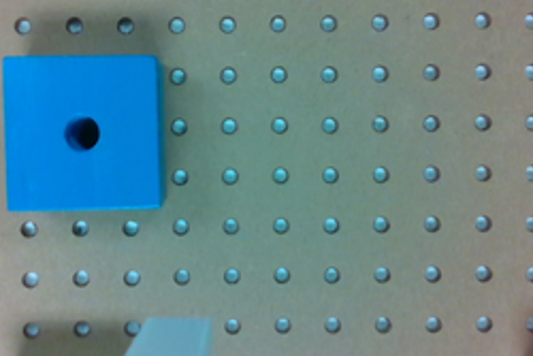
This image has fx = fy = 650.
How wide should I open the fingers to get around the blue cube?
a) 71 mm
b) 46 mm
a
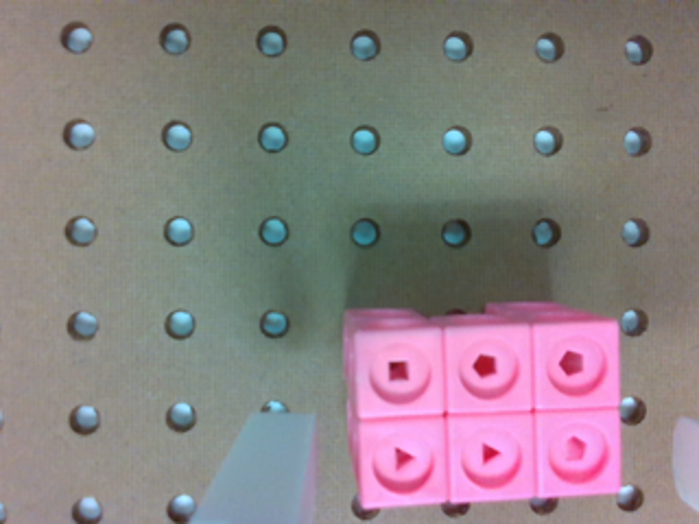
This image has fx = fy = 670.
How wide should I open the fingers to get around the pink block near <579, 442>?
18 mm.
